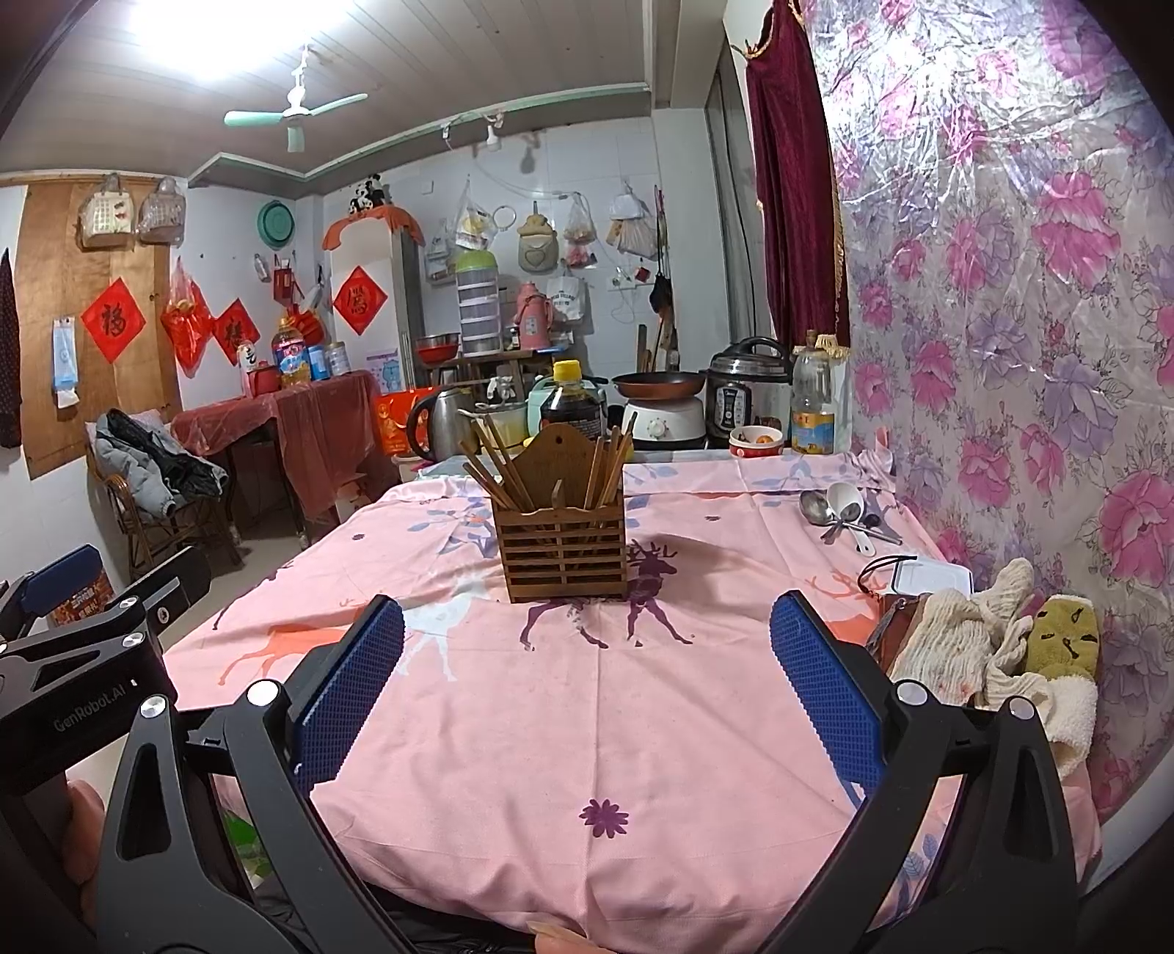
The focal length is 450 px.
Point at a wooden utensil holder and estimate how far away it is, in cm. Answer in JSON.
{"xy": [569, 551], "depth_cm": 51.0}
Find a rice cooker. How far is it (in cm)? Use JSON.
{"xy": [748, 389], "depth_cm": 108.1}
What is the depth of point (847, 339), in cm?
77.8
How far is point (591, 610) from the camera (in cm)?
48.8
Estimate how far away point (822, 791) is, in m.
0.227
